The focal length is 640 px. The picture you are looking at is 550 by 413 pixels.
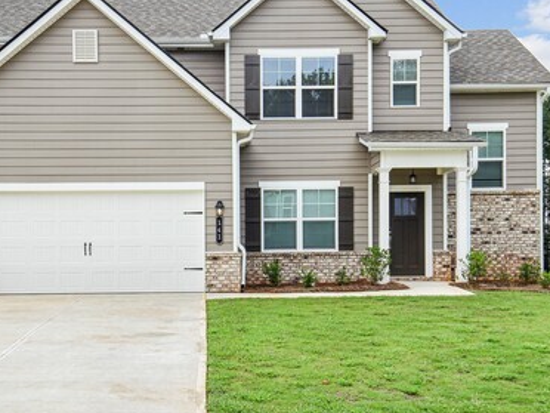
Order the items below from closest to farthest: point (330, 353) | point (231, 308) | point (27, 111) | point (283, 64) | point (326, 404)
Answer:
1. point (326, 404)
2. point (330, 353)
3. point (231, 308)
4. point (27, 111)
5. point (283, 64)

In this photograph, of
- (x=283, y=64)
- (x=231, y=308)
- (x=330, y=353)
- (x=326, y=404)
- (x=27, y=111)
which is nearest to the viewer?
(x=326, y=404)

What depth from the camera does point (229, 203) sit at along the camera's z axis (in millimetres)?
14433

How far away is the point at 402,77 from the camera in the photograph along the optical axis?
17198 mm

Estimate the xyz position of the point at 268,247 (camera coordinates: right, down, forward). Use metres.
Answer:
(-0.18, 1.05, 16.16)

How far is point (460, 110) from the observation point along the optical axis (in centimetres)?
1857

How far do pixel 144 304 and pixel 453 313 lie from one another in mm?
5789

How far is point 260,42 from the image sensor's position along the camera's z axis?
53.8 feet

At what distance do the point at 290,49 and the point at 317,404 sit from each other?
1222cm

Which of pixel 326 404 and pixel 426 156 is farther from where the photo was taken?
pixel 426 156

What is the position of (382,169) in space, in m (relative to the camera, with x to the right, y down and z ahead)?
(2.55, -0.87, 15.66)

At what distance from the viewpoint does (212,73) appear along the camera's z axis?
56.4ft

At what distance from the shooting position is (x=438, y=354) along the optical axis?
25.9ft

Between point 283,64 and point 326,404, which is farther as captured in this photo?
point 283,64

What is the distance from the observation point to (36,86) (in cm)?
1405

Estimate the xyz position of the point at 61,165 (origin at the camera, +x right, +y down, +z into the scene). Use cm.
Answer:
(-476, -92, 1406)

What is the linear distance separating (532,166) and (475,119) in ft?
6.92

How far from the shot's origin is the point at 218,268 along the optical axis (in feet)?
47.1

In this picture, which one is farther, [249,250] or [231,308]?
[249,250]

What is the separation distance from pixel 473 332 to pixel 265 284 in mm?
7235

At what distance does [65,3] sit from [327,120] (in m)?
6.75

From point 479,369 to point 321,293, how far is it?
701 cm

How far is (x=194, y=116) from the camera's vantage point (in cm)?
1435
